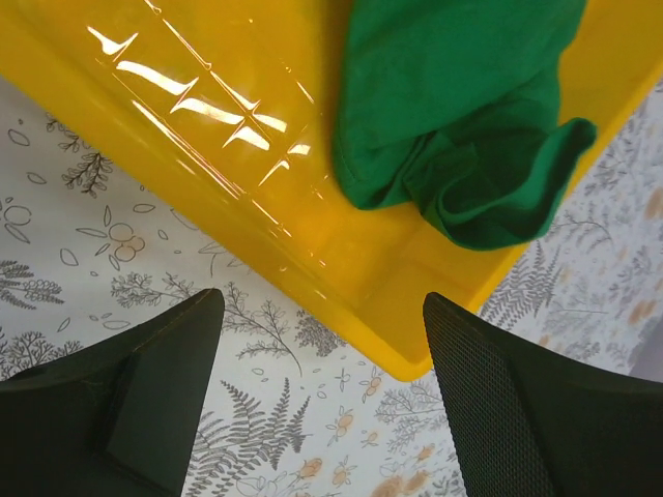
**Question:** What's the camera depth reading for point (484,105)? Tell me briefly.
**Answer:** It's about 23.3 cm away.

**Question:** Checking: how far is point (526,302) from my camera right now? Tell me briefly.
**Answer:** I'd say 38.3 cm.

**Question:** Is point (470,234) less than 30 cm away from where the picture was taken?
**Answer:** yes

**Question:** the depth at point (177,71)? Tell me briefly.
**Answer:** Depth: 16.4 cm.

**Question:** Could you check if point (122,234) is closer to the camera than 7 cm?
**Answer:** no

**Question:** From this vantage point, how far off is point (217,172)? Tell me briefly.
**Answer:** Point (217,172) sits about 18.8 cm away.

